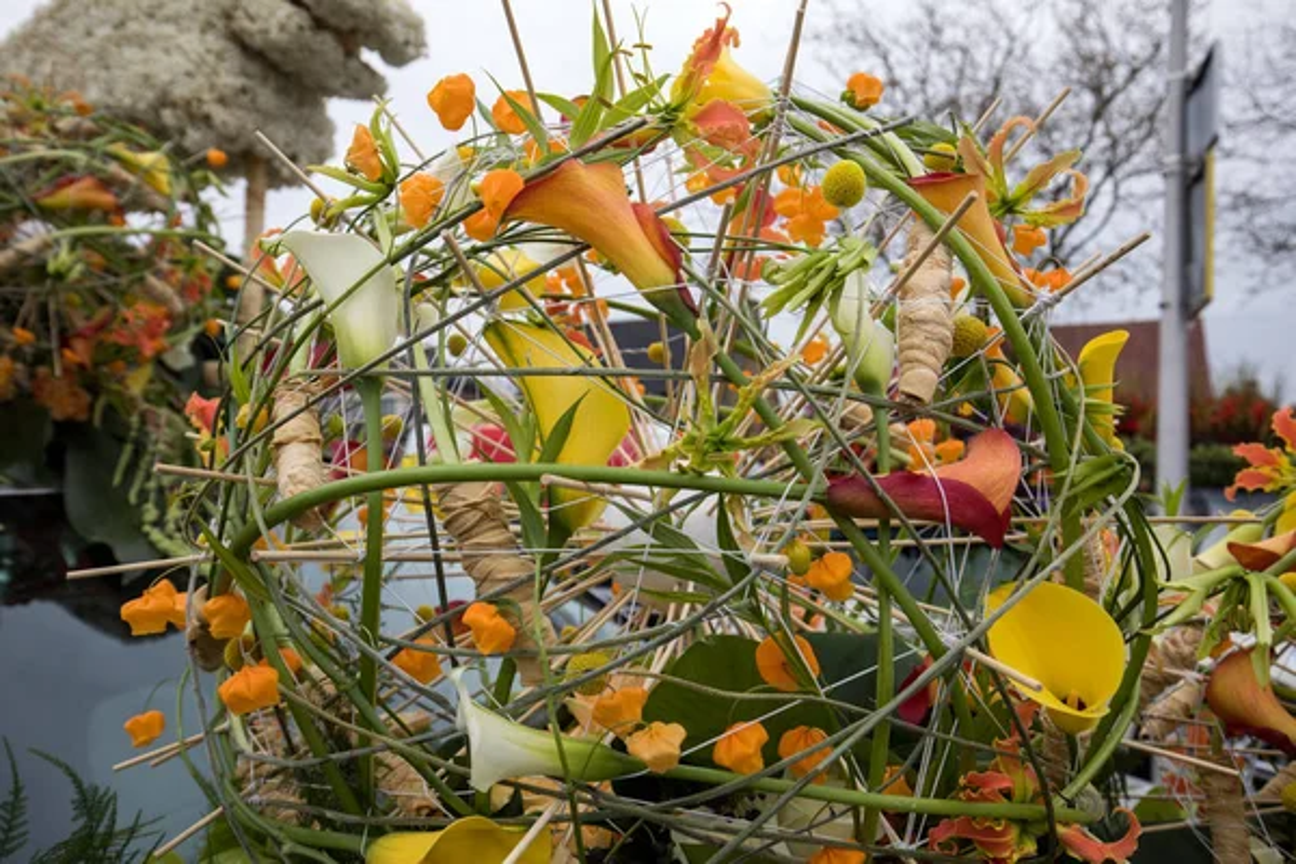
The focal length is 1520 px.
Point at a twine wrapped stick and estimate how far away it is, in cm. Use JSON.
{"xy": [495, 562], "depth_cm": 73.6}
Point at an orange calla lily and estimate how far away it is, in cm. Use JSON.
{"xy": [610, 227], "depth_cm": 73.8}
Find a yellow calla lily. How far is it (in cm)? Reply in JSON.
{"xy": [560, 400], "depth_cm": 77.6}
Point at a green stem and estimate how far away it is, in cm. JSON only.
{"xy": [497, 476], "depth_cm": 66.4}
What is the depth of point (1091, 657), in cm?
72.9
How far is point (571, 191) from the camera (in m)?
0.73
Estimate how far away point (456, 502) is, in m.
0.73
